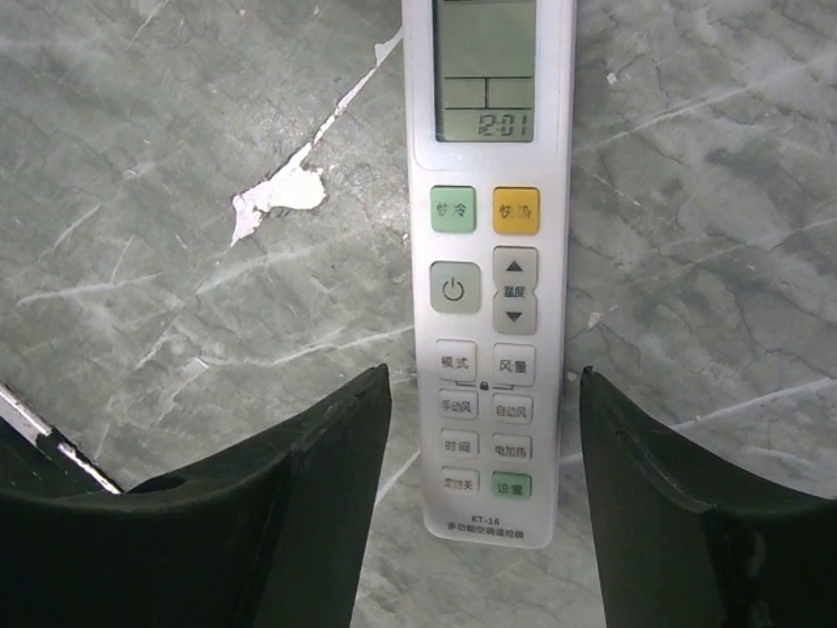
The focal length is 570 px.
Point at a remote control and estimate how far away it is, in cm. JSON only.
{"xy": [488, 46], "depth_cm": 11.6}
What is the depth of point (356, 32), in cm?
13.7
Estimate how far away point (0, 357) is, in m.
0.187
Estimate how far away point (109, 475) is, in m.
0.194
